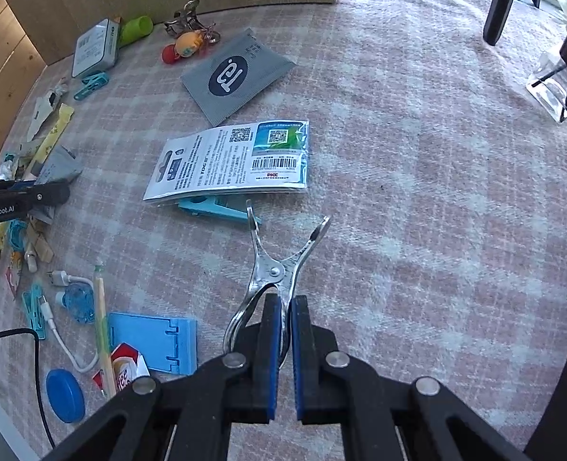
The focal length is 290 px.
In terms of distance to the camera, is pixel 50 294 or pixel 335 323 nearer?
pixel 335 323

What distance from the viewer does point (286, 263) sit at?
145 mm

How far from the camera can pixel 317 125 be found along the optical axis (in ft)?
0.58

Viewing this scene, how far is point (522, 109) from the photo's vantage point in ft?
0.48

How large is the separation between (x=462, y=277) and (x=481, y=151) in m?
0.08

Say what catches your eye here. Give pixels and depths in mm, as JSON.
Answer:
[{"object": "white card pack", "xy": [233, 160], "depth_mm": 170}, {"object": "blue holder", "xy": [214, 208], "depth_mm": 167}, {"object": "shiny metal clip", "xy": [273, 270], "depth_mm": 144}]

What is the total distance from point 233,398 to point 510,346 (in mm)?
150

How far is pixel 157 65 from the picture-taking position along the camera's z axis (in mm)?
240

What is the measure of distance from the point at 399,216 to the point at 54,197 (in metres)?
0.28

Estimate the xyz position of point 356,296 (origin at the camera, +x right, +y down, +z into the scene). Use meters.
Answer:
(0.038, 0.035, 0.147)

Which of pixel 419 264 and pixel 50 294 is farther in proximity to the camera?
pixel 50 294

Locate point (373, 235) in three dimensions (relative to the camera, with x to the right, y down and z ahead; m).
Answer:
(0.049, 0.003, 0.153)

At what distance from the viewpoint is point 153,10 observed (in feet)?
0.82

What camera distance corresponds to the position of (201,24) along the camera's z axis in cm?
22.4

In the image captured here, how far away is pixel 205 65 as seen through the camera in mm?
217

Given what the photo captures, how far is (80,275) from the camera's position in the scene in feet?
0.65

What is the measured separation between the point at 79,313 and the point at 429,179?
10.02 inches
